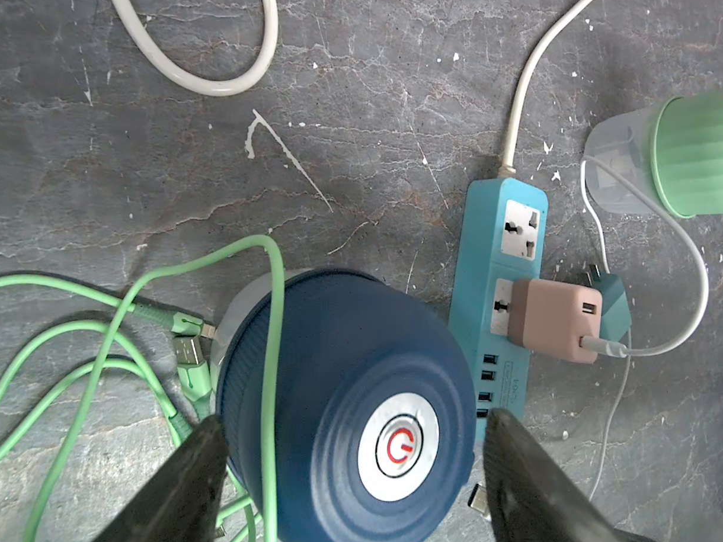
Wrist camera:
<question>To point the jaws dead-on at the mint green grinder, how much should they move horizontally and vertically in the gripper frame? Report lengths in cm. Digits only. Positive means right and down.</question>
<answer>(+23.6, +0.0)</answer>
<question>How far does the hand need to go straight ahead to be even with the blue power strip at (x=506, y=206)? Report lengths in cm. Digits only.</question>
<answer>17.3</answer>
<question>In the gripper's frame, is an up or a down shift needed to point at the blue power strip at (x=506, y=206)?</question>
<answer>down</answer>
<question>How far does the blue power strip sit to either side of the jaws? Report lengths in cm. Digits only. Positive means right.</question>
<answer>+9.8</answer>
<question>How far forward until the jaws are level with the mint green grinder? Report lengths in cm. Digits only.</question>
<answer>19.9</answer>
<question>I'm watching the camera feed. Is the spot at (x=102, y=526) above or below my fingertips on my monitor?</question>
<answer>below</answer>
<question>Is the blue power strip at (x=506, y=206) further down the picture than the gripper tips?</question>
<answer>no</answer>
